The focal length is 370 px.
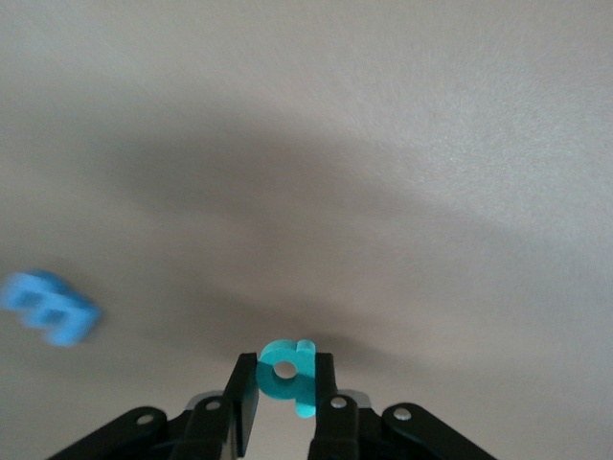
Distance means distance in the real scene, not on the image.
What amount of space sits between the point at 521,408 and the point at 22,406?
0.26 meters

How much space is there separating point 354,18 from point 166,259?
0.13 metres

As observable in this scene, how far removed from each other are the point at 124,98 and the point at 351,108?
0.10 metres

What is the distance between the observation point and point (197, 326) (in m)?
0.18

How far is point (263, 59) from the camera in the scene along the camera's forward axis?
15.2 cm

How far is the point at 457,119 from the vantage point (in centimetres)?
15.3

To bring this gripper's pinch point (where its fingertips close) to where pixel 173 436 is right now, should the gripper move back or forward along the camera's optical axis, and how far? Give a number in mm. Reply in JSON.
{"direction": "back", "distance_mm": 55}

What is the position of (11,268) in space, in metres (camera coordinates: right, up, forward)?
(-0.146, -0.017, 0.180)

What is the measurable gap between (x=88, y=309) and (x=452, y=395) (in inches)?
7.23

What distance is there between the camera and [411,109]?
153 millimetres

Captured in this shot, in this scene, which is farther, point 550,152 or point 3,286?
point 3,286

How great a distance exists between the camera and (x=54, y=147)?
0.17 m

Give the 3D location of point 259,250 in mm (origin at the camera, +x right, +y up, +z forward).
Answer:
(-23, -8, 171)

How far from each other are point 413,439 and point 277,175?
11.1 centimetres

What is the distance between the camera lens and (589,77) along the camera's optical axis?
14.7 cm

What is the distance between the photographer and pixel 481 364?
0.586 ft

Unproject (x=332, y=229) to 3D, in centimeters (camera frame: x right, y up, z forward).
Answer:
(1.0, 0.2, 16.7)

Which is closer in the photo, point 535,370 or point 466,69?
point 466,69

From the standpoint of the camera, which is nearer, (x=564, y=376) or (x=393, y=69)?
(x=393, y=69)

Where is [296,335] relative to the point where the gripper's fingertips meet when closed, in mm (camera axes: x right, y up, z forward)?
(4, 13, 16)

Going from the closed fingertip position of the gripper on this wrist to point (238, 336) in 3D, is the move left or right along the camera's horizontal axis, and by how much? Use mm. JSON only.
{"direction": "left", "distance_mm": 24}

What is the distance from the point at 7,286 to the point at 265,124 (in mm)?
152

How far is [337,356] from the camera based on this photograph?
182 millimetres

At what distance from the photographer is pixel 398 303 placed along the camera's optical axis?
0.17m

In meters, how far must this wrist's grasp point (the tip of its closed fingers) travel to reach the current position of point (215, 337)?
0.04
